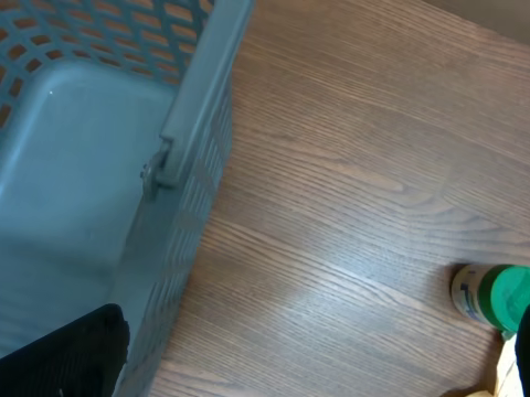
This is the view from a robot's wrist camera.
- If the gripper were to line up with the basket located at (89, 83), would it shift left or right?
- Left
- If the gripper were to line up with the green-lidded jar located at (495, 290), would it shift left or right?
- Right
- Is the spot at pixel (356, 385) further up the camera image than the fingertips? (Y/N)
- N
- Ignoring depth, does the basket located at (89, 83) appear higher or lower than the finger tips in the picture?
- Higher
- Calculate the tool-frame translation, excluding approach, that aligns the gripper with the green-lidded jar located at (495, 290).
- Right: 156 mm / down: 122 mm
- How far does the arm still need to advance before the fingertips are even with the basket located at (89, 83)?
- 369 mm
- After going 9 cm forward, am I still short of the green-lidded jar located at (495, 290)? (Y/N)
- Y
